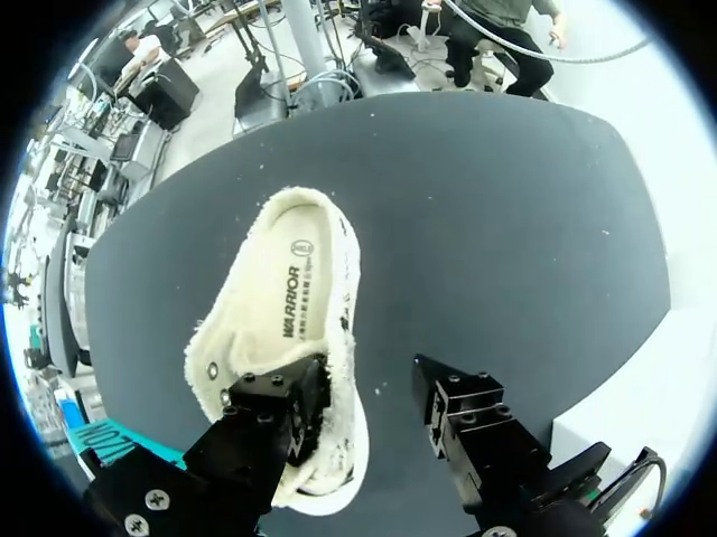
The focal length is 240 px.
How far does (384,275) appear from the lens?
0.185m

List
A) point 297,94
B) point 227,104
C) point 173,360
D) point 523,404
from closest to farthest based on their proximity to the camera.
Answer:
point 523,404 < point 173,360 < point 297,94 < point 227,104

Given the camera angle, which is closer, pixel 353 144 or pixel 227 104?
pixel 353 144

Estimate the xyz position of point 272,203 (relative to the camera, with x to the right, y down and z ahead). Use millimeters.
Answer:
(-62, -49, 147)

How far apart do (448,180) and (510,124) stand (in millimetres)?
130

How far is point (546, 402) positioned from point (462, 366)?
114 mm

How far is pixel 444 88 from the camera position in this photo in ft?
3.416

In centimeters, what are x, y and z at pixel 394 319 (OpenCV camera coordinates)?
(2.3, 3.4, 18.0)

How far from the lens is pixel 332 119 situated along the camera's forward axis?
0.685 feet

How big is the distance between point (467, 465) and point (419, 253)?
0.515 feet

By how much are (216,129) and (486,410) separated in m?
1.764

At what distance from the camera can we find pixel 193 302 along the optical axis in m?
0.197

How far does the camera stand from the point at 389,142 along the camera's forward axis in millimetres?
200

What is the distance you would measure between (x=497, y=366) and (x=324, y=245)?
0.172 meters

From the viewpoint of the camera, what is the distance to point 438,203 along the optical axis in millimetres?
189

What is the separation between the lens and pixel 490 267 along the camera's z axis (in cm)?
17.9

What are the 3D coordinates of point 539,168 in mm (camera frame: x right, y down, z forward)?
(189, -116, 185)

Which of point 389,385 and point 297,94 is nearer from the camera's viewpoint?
point 389,385

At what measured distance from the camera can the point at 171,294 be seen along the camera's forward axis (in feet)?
0.659

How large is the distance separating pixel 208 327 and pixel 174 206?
0.228 metres

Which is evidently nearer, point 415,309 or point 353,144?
point 415,309

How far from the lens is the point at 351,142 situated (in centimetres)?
20.3

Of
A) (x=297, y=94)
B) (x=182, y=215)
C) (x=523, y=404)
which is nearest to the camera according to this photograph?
(x=523, y=404)
